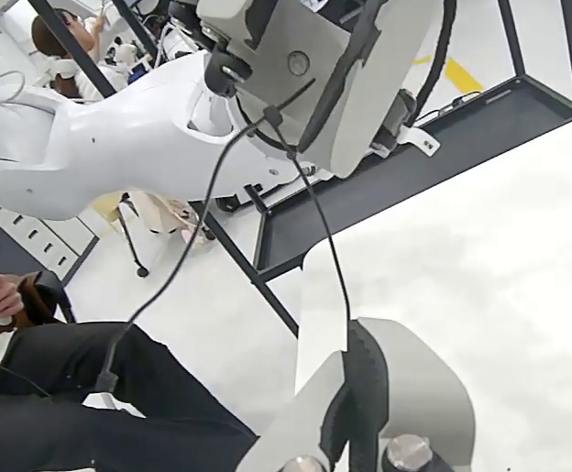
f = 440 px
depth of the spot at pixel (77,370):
878 millimetres
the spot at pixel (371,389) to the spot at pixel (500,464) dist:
205 millimetres
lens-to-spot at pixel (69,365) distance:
880 millimetres
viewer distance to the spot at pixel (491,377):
280 millimetres
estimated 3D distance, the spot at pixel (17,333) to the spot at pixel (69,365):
160 millimetres
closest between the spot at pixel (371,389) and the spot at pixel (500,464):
the spot at pixel (371,389)
